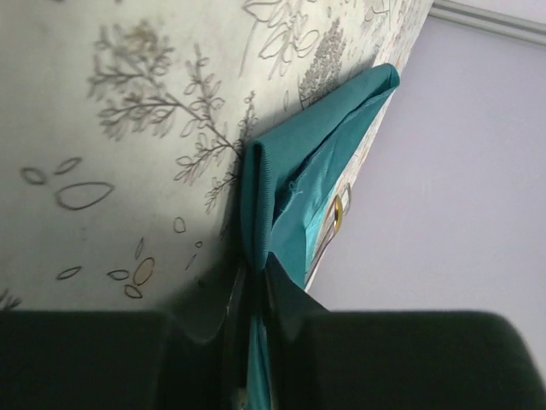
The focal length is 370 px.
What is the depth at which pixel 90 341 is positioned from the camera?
3.2 cm

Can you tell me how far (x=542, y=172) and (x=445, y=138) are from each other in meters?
0.19

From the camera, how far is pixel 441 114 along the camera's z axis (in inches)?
31.32

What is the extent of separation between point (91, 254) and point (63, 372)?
0.117 feet

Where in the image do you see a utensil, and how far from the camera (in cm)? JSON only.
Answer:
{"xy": [338, 213], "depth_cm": 47.4}

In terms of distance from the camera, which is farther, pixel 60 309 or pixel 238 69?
pixel 238 69

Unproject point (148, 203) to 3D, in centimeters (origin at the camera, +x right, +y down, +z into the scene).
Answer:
(-2.5, 0.0, 7.3)

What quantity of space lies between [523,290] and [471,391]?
906 mm

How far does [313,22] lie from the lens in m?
0.12

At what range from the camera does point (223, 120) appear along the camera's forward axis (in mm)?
90

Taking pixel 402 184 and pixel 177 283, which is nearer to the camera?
pixel 177 283

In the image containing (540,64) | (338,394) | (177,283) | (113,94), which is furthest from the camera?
(540,64)

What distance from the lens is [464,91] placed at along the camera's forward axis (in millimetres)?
784

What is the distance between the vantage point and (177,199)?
0.273ft

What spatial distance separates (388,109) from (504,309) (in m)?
0.49

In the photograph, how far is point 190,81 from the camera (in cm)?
6.9

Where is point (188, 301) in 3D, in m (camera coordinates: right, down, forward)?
(-0.028, 0.031, 0.117)

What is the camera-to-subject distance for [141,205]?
0.07m
